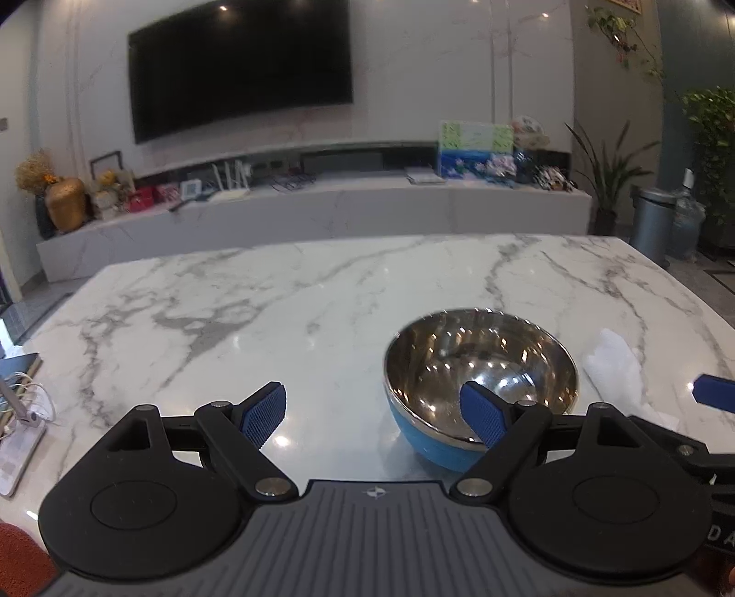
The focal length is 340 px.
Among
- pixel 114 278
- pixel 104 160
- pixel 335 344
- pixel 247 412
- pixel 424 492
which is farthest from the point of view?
pixel 104 160

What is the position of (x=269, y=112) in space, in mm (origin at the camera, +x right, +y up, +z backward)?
(-483, 897, -1357)

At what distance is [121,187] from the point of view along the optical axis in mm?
1513

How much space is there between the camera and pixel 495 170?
4.798 feet

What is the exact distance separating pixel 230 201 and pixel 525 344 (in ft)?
4.834

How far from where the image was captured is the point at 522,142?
142.8 centimetres

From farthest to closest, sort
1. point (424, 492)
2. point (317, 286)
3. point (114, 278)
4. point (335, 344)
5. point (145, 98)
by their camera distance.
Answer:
point (145, 98), point (114, 278), point (317, 286), point (335, 344), point (424, 492)

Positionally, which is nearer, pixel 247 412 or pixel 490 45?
pixel 247 412

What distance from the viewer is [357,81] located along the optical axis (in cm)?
135.3

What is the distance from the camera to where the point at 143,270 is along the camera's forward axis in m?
0.537

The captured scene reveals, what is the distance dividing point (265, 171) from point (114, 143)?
101.5 cm

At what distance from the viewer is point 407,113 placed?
1447 millimetres

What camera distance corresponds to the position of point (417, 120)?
1465 millimetres

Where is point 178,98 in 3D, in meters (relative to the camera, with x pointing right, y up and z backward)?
(-0.963, 1.020, -1.256)

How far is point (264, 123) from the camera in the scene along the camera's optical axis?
4.718 feet

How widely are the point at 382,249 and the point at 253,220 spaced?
1084 millimetres

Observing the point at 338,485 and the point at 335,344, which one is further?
the point at 335,344

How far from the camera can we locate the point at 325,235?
1.487 m

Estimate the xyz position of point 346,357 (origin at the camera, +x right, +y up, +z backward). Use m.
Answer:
(-0.026, -0.049, -0.322)

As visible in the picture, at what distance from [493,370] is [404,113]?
1.550 meters

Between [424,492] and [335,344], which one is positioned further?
[335,344]

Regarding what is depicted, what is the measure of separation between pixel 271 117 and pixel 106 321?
1397mm

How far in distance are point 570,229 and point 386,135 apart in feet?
3.333
